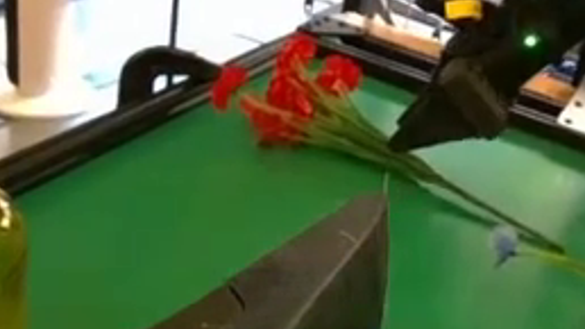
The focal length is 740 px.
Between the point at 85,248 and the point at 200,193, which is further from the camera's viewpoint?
the point at 200,193

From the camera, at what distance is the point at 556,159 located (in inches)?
25.32

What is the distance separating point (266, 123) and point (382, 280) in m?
0.508

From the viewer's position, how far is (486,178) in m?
0.601

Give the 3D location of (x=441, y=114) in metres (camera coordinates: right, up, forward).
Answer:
(0.107, 0.036, 0.521)

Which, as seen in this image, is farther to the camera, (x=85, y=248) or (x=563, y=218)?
(x=563, y=218)

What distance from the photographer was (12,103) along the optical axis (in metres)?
2.388

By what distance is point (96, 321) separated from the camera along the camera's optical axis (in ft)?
1.396

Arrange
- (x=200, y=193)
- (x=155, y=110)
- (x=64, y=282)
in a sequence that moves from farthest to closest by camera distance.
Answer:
(x=155, y=110)
(x=200, y=193)
(x=64, y=282)

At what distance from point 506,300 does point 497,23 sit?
0.188 m

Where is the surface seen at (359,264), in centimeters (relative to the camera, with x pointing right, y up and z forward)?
(0.8, -1.2, 8.8)

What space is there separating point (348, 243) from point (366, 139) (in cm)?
51.6

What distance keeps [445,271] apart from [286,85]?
0.728 feet

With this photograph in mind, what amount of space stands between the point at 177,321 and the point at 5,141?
7.433ft

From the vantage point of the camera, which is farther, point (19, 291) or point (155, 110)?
point (155, 110)

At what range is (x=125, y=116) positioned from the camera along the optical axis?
0.592 metres

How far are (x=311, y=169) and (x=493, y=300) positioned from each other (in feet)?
0.599

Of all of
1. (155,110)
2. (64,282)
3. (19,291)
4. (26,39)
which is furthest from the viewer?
(26,39)

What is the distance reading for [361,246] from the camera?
8.8 centimetres

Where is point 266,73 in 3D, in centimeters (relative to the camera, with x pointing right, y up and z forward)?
(-2.1, 8.7, 72.5)

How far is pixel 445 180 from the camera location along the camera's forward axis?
58.0 cm

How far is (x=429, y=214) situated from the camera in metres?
0.545

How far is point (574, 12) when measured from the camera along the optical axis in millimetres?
477
